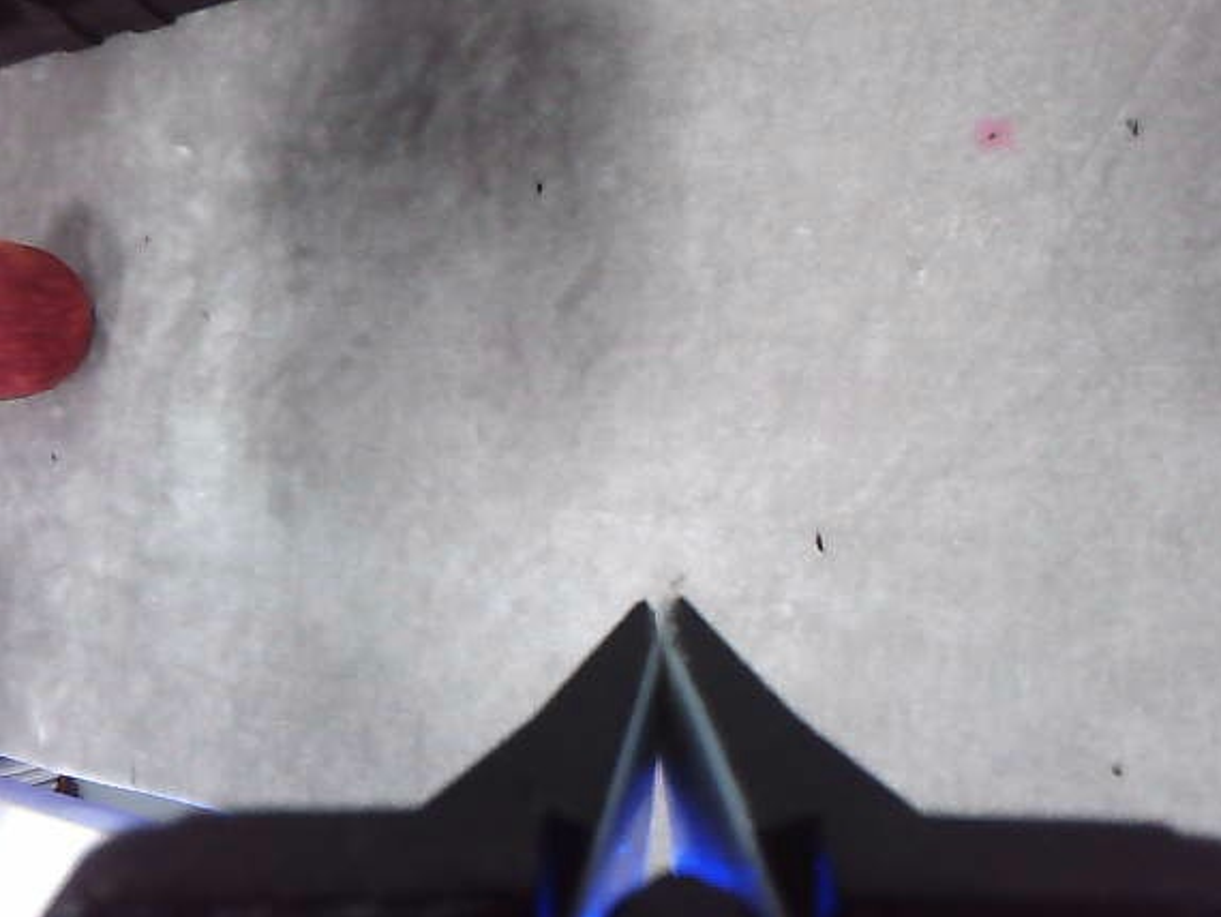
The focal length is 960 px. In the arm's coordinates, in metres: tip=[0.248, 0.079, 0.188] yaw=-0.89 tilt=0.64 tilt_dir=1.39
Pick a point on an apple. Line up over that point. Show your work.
Apple: pixel (22, 320)
Going straight down, the gripper lands at: (920, 578)
Offset right in the picture ≈ -0.375 m
Offset up in the picture ≈ 0.102 m
Picture right, in the arm's axes = (cos(yaw), sin(yaw)) = (cos(-0.89), sin(-0.89)) = (0.629, -0.777)
Picture up, in the arm's axes = (-sin(yaw), cos(yaw)) = (0.777, 0.629)
Move = offset right * picture right + offset up * picture up = -0.375 * (0.629, -0.777) + 0.102 * (0.777, 0.629) = (-0.157, 0.356) m
New position = tip + move = (0.248, 0.079) + (-0.157, 0.356) = (0.091, 0.435) m
Length of the move = sqrt((-0.157)^2 + 0.356^2) = 0.389 m
Already lined up (within 0.02 m)? 0.389 >= 0.02, so no
